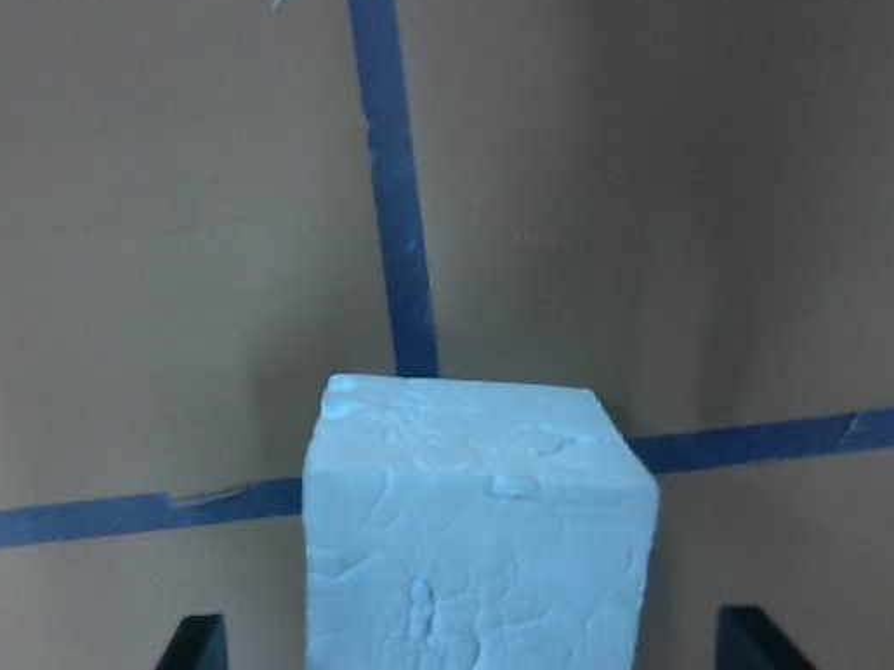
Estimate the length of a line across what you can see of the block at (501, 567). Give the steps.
Actual size ≈ 5.6 cm
Endpoints: (308, 563), (646, 570)
Size in the image = √((646 − 308)² + (570 − 563)²) = 338 px
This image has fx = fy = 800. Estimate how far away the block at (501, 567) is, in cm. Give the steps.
Distance = focal length × actual size ÷ size in the image = 800 × 5.6 ÷ 338 = 13.3 cm
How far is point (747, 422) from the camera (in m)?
0.188
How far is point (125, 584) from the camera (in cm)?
20.0
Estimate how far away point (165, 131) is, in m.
0.173
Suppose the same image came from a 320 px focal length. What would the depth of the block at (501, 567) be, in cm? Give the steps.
Distance = focal length × actual size ÷ size in the image = 320 × 5.6 ÷ 338 = 5.3 cm
